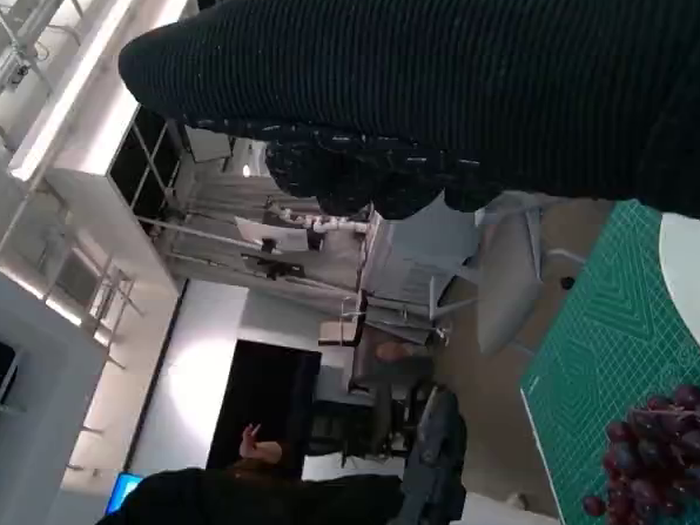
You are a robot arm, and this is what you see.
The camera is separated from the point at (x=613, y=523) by 39.0 cm.
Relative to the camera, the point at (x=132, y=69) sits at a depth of 8.9 cm.
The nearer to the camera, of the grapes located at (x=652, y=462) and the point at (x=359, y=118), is the point at (x=359, y=118).
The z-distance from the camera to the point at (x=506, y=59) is 6.2 cm.
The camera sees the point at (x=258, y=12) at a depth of 7.6 cm.
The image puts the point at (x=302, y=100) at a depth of 7.6 cm.
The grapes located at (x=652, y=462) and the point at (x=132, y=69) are 41.2 cm apart.
